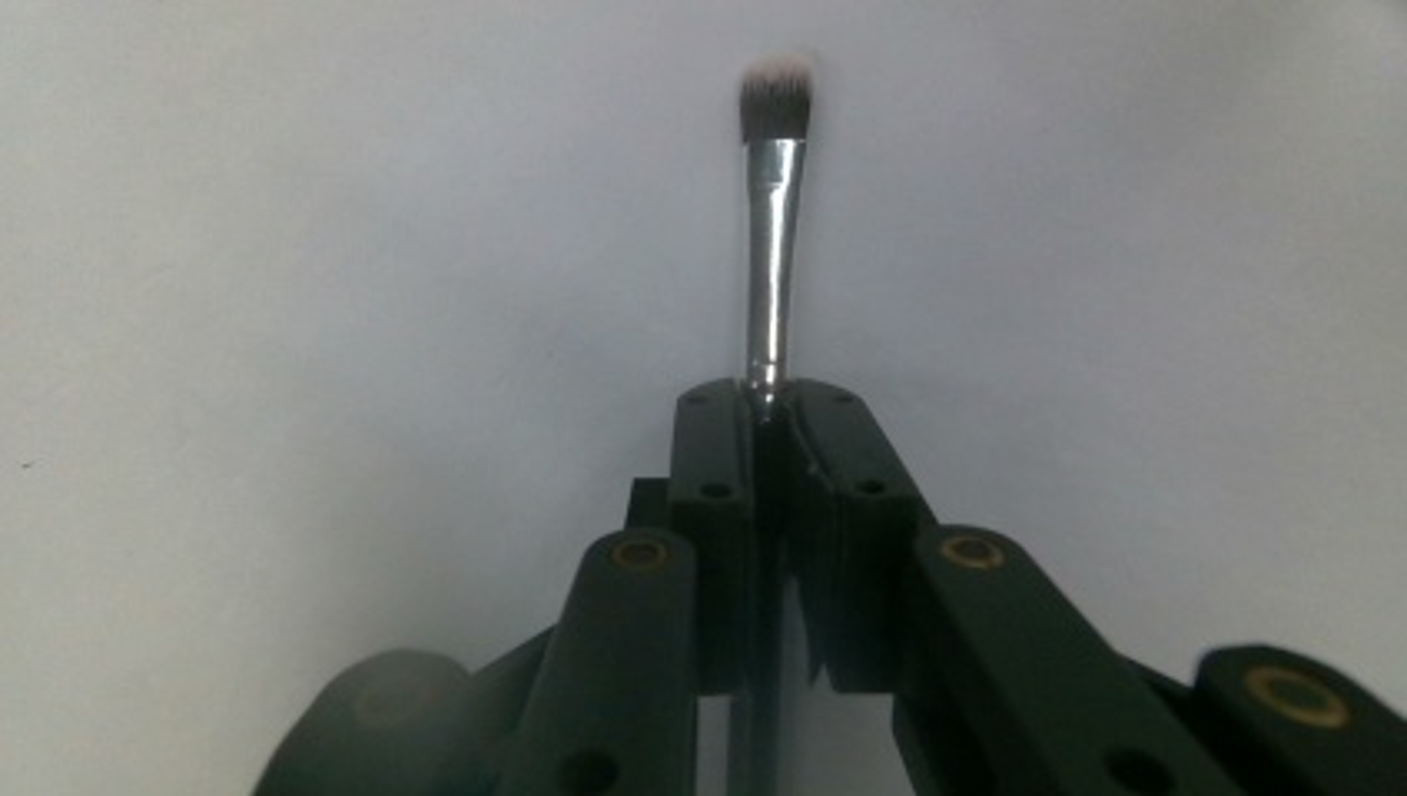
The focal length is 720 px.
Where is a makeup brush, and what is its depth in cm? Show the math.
Location: (774, 104)
Edges: (774, 58), (774, 402)
Size in the image = 402 - 58 = 344 px
Real size ≈ 5.0 cm
Distance = focal length * real size / size in the image = 720 * 5.0 / 344 = 10.5 cm
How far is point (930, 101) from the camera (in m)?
0.10
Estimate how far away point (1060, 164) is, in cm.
10.3
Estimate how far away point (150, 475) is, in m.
0.11
